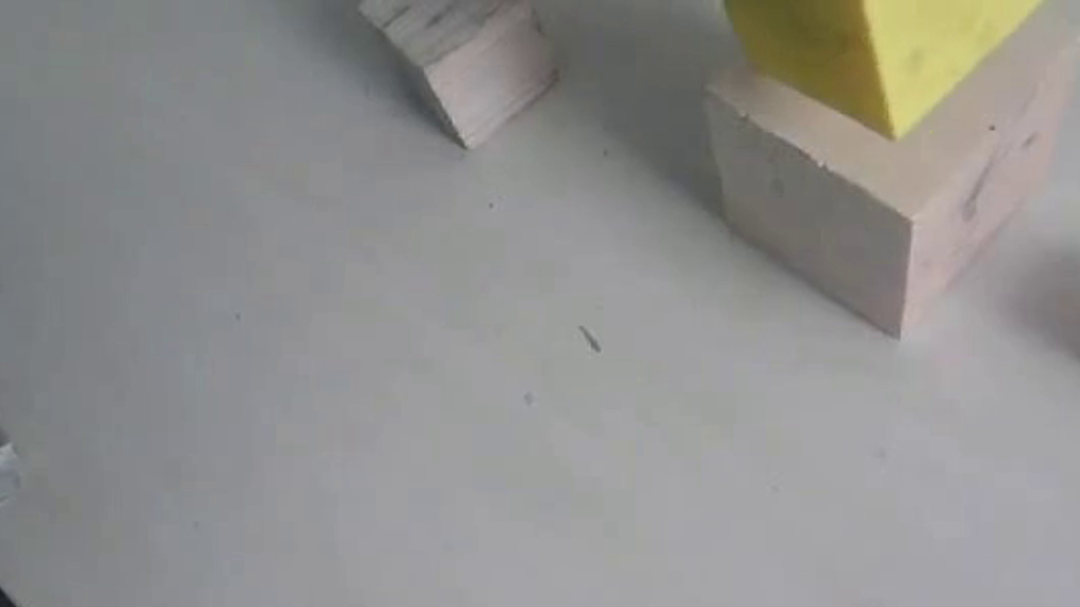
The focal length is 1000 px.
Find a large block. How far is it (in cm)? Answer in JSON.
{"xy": [877, 218], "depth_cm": 29.6}
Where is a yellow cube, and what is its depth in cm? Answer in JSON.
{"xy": [883, 62], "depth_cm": 24.2}
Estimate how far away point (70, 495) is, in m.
0.41
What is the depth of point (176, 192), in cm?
45.0
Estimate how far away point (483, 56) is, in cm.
39.2
